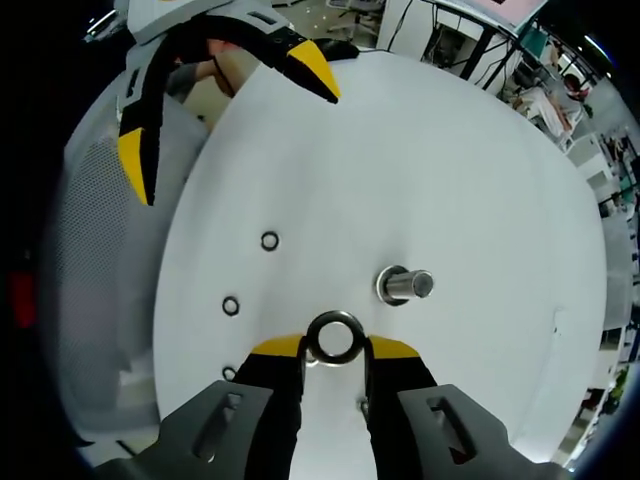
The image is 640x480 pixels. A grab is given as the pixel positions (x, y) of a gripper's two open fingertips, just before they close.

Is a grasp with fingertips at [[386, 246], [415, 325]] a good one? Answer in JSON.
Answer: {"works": true}

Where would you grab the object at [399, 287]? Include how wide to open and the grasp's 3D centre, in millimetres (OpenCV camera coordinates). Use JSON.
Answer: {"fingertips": [[394, 258], [411, 313]], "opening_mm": 44, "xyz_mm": [57, 31, 150]}

